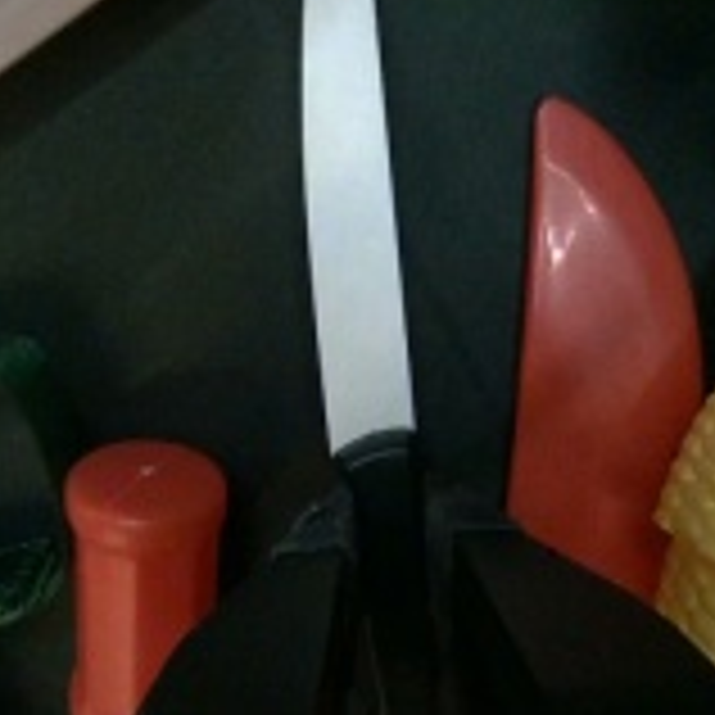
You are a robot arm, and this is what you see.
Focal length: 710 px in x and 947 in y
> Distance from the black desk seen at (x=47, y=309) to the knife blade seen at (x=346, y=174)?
~61 mm
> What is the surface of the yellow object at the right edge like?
It is bumpy, with rows of small raised knobs.
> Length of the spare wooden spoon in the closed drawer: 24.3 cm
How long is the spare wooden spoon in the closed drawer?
24.3 cm
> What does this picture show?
A black gripper is over a dark surface around a knife-like object with a pale blade and a black handle, with red, orange, yellow and green objects nearby.
